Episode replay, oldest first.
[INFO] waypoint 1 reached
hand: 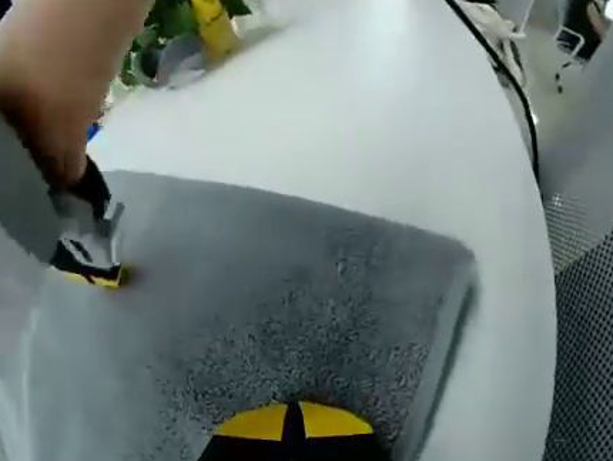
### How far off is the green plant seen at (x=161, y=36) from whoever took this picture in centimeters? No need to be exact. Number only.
43

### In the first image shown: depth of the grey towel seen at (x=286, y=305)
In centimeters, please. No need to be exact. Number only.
13

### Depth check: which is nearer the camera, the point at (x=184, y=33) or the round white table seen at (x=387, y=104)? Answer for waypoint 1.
round white table seen at (x=387, y=104)

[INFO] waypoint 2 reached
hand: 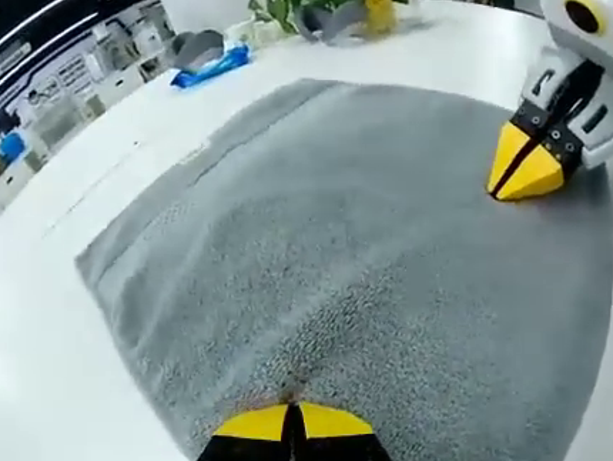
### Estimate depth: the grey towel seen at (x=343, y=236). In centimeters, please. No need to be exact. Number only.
17

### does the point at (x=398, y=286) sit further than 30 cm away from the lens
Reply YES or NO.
NO.

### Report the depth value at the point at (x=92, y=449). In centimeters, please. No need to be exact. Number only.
11

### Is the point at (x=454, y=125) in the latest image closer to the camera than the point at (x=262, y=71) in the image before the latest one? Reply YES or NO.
YES.

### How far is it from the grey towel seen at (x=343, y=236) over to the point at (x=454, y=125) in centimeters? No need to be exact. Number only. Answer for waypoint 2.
15

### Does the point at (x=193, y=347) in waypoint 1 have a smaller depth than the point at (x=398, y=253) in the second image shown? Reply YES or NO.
YES.

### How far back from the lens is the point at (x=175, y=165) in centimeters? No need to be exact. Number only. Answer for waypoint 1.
26

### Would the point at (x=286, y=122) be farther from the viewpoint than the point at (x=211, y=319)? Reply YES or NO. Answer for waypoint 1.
YES.

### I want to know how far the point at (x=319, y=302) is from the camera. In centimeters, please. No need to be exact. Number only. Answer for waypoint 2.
14

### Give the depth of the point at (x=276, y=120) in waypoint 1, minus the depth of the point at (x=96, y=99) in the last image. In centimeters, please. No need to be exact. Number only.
-165

